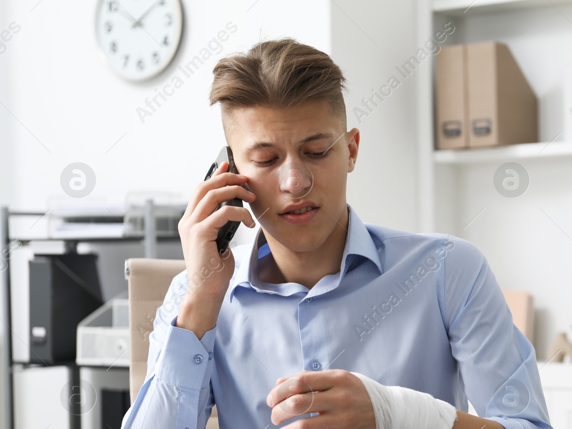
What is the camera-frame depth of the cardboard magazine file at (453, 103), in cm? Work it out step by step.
Opposite edges: (448, 46), (452, 148)
Real span parallel to the image plane ≈ 34.5 cm
Span in pixels = sqrt((452 - 448)^2 + (148 - 46)^2) = 102 px
Focal length ≈ 810 px
Depth = focal length * real span / span in pixels = 810 * 34.5 / 102 = 274.0 cm
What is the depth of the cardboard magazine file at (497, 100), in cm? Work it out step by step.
Opposite edges: (500, 42), (500, 145)
Real span parallel to the image plane ≈ 33.7 cm
Span in pixels = 145 - 42 = 103 px
Depth = focal length * real span / span in pixels = 810 * 33.7 / 103 = 265.0 cm
